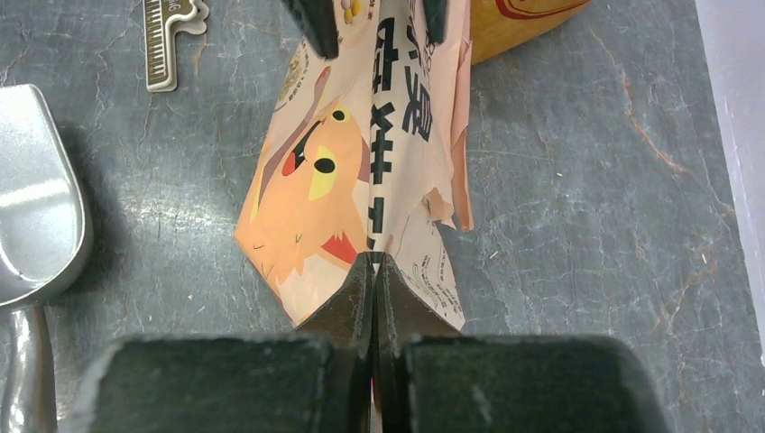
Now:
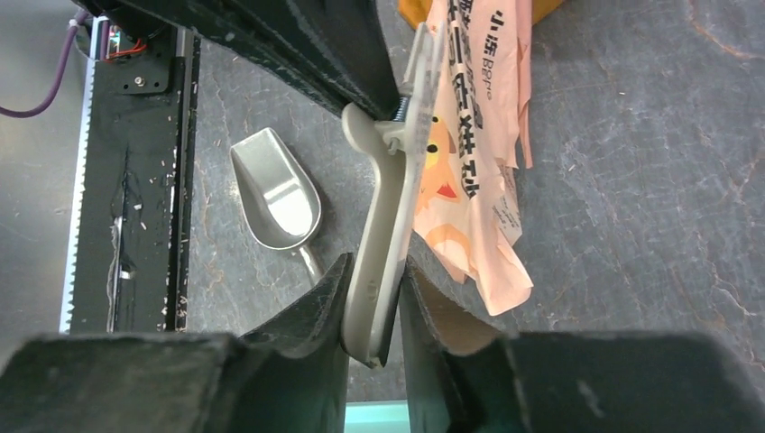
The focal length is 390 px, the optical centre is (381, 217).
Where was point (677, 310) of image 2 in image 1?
out of view
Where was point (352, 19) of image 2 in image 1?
moved
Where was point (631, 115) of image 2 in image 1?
[567, 204]
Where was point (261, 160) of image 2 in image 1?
[5, 136]
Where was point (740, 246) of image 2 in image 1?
[671, 393]
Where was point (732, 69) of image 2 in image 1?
[664, 177]
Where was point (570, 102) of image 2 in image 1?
[501, 170]
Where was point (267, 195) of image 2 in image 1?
[2, 199]
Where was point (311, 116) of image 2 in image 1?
[132, 95]
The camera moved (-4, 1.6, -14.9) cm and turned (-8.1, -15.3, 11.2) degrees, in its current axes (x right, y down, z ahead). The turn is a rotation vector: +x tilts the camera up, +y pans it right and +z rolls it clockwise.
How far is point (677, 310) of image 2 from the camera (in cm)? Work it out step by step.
In image 1: out of view, so can't triangulate
Depth ≈ 39.6 cm
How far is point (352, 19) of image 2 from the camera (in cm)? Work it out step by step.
In image 1: it moved, so can't triangulate
Depth ≈ 10.1 cm
